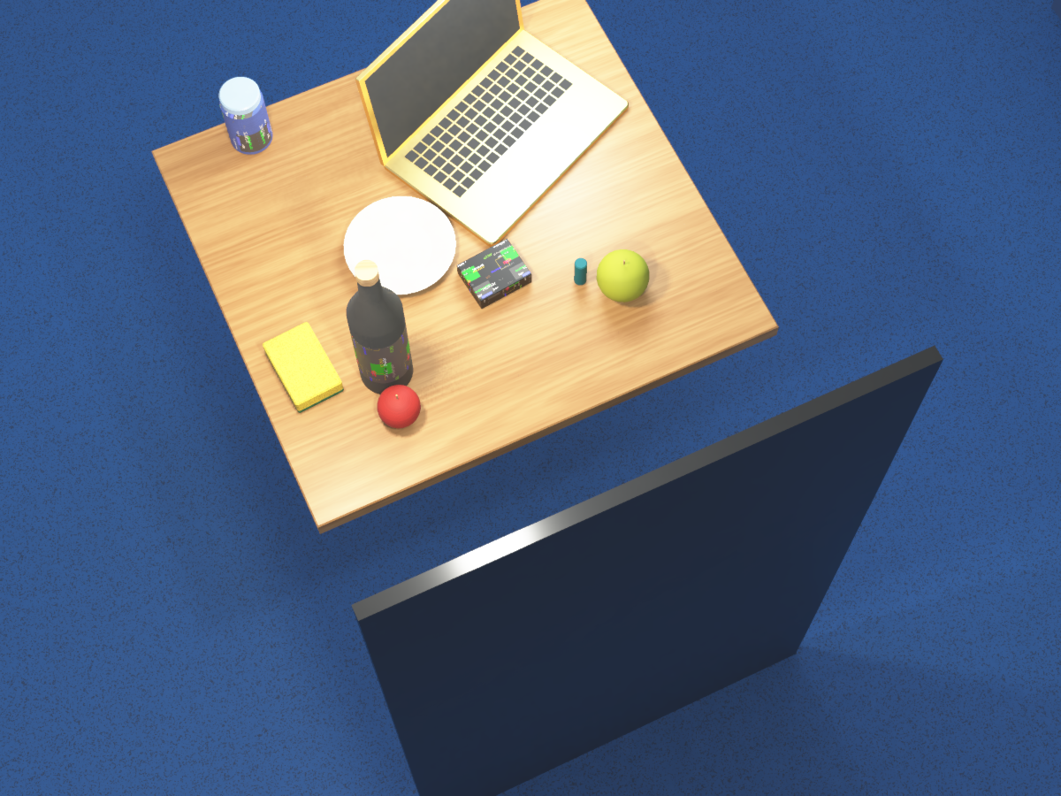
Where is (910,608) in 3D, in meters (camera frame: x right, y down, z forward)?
(0.710, 0.394, 3.158)

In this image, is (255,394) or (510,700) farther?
(255,394)

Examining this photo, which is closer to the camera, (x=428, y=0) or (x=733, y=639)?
(x=733, y=639)

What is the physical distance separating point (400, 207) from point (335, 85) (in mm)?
251

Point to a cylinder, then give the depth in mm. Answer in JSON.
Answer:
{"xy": [580, 271], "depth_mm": 2422}

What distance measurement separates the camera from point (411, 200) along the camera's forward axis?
2.50 metres

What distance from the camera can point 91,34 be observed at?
12.158 feet

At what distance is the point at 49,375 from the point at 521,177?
1.30 meters

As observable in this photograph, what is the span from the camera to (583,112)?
2569 millimetres

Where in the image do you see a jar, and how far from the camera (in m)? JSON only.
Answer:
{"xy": [245, 115], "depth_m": 2.463}

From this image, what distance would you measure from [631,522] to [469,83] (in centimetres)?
90.7

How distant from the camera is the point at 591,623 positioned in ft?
7.51

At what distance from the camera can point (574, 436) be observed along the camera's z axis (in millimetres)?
3306

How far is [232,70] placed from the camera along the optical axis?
366.4cm

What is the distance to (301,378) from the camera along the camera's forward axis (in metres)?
2.37

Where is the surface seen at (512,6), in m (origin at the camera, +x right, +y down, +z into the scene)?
(-0.028, -0.595, 2.569)

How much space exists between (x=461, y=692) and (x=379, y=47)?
1.83 meters

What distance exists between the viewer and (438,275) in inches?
96.48
